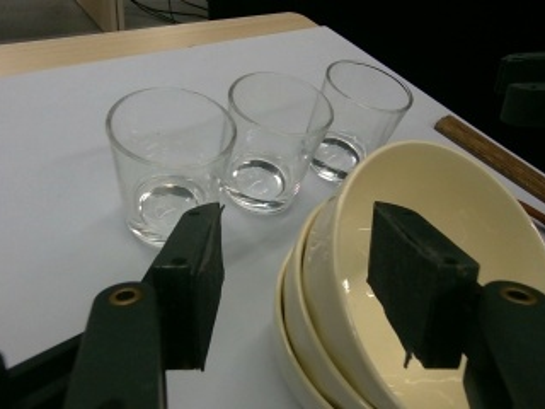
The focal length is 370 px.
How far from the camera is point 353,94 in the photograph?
0.34m

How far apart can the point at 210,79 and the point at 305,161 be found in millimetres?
205

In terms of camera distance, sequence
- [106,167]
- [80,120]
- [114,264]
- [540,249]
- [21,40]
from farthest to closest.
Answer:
[21,40], [80,120], [106,167], [114,264], [540,249]

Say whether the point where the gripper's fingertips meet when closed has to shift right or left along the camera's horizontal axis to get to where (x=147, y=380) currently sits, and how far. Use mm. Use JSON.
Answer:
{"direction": "left", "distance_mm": 25}

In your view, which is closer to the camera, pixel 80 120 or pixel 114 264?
pixel 114 264

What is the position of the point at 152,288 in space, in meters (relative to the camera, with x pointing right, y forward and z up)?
(-0.023, 0.069, -0.016)

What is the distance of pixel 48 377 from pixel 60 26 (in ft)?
6.66

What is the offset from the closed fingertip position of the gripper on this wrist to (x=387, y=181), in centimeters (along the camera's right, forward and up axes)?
(4.8, 6.7, 1.9)

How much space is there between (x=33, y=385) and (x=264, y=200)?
230mm

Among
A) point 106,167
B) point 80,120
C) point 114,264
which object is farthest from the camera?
point 80,120

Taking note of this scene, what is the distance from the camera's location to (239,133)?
24.3 centimetres

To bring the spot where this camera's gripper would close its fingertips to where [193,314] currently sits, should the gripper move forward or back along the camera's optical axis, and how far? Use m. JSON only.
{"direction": "back", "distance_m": 0.042}

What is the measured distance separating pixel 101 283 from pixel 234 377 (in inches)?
3.96

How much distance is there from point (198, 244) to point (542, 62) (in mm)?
269

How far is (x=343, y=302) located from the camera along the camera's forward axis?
12.0 centimetres

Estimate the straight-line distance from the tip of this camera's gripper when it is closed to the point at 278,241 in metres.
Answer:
0.17

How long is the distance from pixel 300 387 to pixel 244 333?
0.07 m

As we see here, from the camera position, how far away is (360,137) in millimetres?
297

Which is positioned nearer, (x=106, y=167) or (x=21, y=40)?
(x=106, y=167)

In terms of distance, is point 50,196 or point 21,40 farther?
point 21,40

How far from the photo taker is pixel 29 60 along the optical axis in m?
0.39

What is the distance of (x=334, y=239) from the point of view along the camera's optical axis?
127mm

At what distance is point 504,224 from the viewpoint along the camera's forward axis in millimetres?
181

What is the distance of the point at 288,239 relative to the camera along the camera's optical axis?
0.936 feet

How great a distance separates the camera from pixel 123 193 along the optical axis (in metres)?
0.23

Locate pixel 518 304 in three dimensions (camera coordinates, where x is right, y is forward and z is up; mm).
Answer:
(43, 65, -17)

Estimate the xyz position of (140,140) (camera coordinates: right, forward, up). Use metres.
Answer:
(-0.086, 0.238, 0.041)
